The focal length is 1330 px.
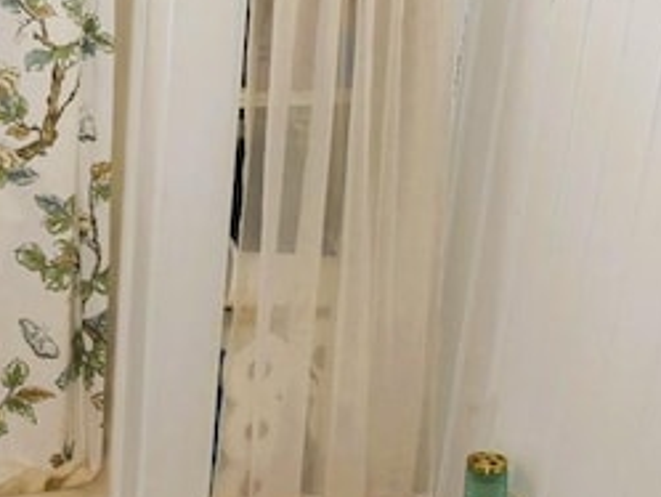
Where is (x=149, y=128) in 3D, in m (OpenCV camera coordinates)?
(-0.32, -0.21, 2.34)

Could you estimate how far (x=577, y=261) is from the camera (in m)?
2.34

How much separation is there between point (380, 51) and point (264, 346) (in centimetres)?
57

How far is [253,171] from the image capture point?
2.39 meters

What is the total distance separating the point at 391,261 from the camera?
98.3 inches

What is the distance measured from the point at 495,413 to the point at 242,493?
500 mm

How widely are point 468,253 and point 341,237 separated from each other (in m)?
0.28

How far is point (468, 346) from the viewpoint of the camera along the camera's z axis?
261 cm

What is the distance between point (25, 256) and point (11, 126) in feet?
0.79

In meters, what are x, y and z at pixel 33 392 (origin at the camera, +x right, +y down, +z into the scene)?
(-0.56, 0.27, 2.46)

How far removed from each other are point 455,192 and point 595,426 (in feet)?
1.75

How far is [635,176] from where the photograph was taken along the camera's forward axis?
2.22 meters

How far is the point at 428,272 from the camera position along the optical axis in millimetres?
2549

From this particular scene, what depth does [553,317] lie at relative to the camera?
2.41 m

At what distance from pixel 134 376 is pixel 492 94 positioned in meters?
0.83

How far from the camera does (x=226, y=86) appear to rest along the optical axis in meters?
2.33

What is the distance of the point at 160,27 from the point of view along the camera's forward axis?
2281mm

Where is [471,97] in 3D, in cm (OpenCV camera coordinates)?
(25, -28, 255)
